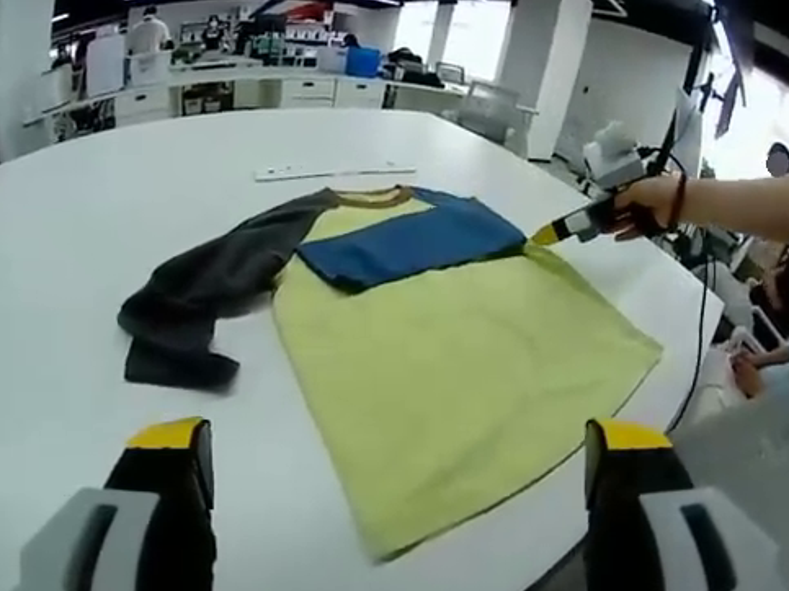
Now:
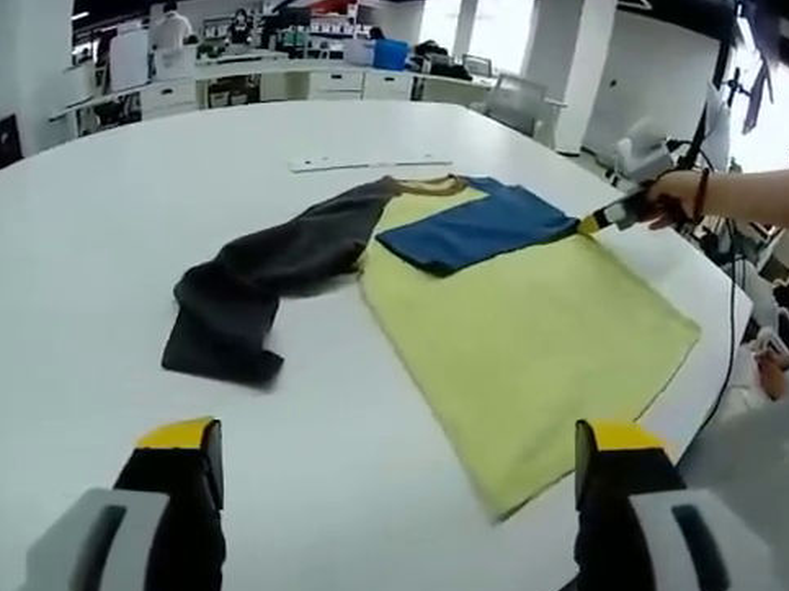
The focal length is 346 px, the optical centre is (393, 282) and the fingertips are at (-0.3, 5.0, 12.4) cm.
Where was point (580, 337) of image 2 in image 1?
[529, 354]
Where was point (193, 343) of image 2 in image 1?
[150, 357]
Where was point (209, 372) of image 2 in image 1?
[171, 382]
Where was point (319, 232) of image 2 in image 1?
[247, 247]
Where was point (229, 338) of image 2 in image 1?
[178, 354]
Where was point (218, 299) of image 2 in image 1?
[159, 321]
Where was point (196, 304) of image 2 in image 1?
[140, 328]
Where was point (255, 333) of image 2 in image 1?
[201, 346]
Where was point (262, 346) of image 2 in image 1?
[210, 359]
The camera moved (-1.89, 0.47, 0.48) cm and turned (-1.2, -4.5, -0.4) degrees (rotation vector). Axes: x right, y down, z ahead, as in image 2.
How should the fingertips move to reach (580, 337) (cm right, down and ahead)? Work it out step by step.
In image 1: (529, 354)
Lens distortion: too large to triangulate
Depth ≈ 29.5 cm
Right of the camera ≈ 18.0 cm
Down from the camera ≈ 5.2 cm
From the fingertips = (right, down, depth) − fingertips = (18.0, 5.2, 29.5) − (-0.3, 5.0, 12.4) = (18.3, 0.2, 17.1) cm
Between the fingers? no
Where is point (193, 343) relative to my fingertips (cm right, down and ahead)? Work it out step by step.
In image 1: (150, 357)
Lens distortion: too large to triangulate
Depth ≈ 23.0 cm
Right of the camera ≈ -15.3 cm
Down from the camera ≈ 4.7 cm
From the fingertips = (right, down, depth) − fingertips = (-15.3, 4.7, 23.0) − (-0.3, 5.0, 12.4) = (-15.0, -0.3, 10.6) cm
Between the fingers? no
